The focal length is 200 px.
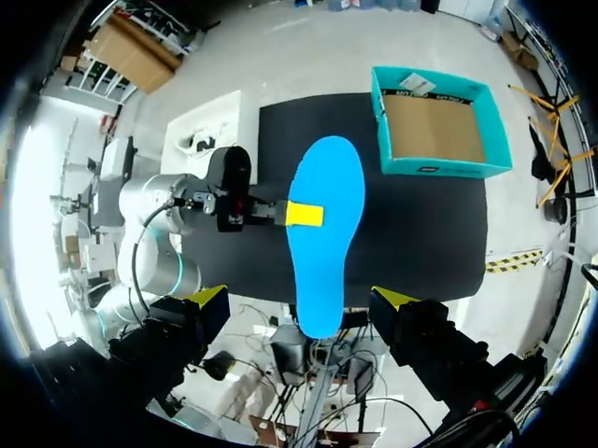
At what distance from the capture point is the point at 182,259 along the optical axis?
316 mm

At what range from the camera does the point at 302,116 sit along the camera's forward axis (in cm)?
61.0

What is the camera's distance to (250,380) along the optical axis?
1.319 meters

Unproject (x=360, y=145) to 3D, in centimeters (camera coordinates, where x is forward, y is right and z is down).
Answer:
(56.0, 18.4, -23.1)

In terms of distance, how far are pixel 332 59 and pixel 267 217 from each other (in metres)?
1.844

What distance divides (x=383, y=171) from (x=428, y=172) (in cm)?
13.6

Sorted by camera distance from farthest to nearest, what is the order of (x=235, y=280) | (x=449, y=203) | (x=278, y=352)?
(x=278, y=352) > (x=235, y=280) > (x=449, y=203)

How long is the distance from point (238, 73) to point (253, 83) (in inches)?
12.67

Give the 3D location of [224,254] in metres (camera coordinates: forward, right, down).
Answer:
(0.697, -0.283, 0.128)

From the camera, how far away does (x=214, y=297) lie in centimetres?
8.7

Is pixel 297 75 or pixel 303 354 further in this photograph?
pixel 297 75

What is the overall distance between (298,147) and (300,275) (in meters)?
0.490

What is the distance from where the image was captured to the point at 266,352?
1.509 meters

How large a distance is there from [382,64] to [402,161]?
1.534 meters

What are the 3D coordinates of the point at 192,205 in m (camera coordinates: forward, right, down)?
(0.225, -0.136, -0.018)

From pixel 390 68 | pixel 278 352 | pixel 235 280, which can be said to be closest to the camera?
pixel 390 68

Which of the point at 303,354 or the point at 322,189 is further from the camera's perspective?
the point at 303,354

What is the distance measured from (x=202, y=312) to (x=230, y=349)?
6.970 ft

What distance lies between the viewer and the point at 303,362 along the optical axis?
3.557ft

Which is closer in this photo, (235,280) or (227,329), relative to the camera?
(235,280)

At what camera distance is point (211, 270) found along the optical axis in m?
0.717

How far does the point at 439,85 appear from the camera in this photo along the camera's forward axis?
15.18 inches

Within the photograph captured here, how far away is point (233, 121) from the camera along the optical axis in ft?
2.021
